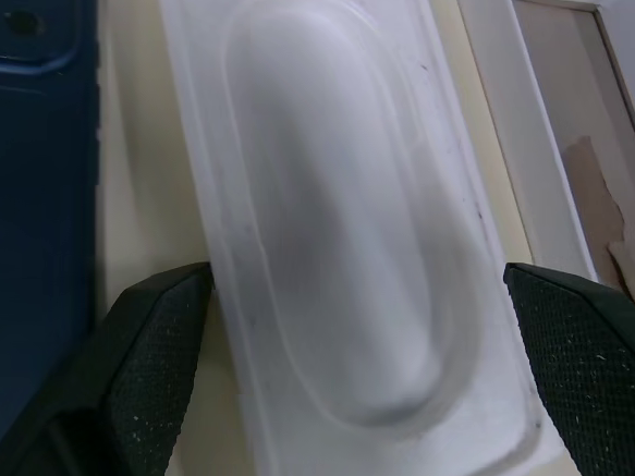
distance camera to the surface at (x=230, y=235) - 0.104 metres.
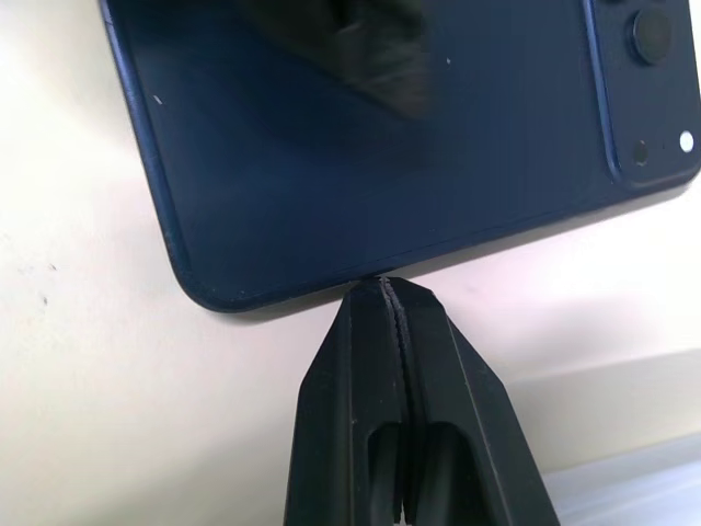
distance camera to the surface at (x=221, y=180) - 0.087 metres.
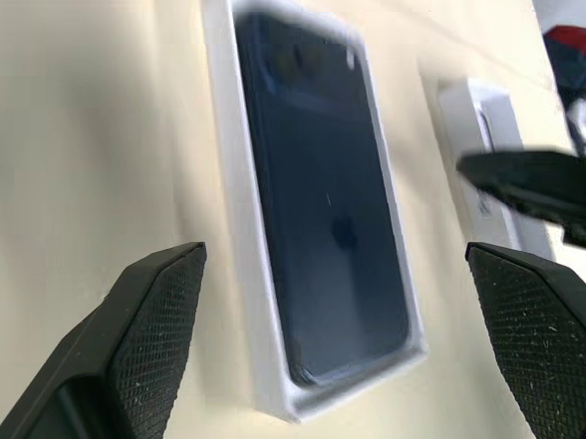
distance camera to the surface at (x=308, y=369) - 0.141 metres.
